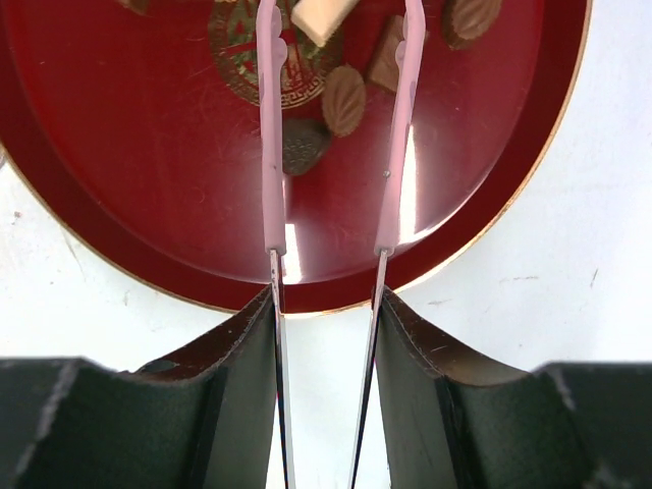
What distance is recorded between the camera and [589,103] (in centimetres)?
22.2

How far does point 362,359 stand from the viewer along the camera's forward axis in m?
0.273

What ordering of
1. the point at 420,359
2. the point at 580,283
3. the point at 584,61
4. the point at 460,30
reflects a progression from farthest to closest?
the point at 580,283 → the point at 584,61 → the point at 460,30 → the point at 420,359

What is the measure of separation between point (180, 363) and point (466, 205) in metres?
0.196

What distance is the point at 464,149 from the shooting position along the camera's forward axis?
22.6 centimetres

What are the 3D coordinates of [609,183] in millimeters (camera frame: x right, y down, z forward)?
(167, -38, 236)

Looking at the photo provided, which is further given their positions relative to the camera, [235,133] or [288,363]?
[288,363]

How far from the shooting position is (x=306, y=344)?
0.268m

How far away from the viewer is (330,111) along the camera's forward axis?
204 millimetres

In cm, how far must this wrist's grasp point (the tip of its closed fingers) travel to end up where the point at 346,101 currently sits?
10.6

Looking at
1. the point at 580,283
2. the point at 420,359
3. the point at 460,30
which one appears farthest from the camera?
the point at 580,283

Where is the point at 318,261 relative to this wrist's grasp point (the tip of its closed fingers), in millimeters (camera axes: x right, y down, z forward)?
(-6, -8, 97)

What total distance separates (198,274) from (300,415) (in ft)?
0.418

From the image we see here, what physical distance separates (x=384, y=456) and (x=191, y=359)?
0.885 feet

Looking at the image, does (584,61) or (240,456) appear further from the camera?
(584,61)

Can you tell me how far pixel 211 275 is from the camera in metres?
0.246

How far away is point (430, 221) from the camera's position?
23.9 centimetres

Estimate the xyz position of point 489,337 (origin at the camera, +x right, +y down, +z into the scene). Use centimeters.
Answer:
(10.7, 6.1, 26.8)

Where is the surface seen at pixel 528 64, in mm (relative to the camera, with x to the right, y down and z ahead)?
(106, -98, 212)

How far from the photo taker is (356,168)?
0.753 ft

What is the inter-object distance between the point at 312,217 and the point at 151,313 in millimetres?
125

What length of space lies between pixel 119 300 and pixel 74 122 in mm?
110

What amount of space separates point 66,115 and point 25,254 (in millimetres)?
94

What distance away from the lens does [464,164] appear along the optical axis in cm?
22.9

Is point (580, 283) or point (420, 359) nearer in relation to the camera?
point (420, 359)

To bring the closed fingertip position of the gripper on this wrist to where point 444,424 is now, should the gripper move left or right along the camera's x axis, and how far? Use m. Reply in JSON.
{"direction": "right", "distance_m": 0.017}

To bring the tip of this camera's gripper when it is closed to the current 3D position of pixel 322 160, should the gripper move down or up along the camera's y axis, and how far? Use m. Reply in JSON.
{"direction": "up", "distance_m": 0.066}
